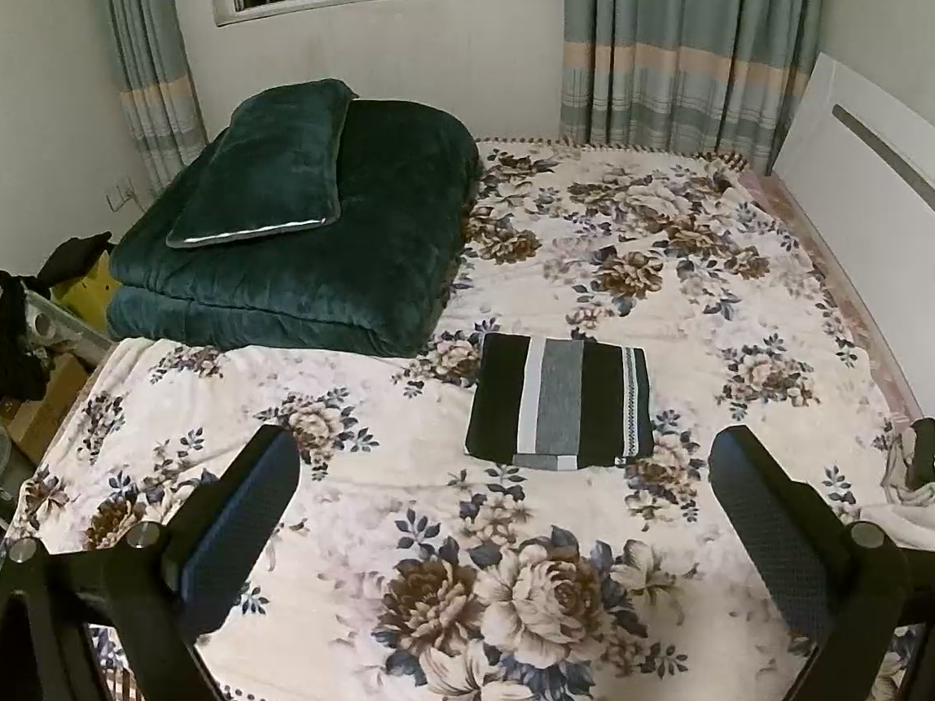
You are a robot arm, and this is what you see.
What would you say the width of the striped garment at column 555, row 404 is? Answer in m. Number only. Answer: 0.277
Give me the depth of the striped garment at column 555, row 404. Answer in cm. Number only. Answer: 76.0
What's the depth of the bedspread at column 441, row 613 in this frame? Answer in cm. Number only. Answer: 54.0
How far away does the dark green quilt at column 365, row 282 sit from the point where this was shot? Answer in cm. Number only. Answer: 86.3
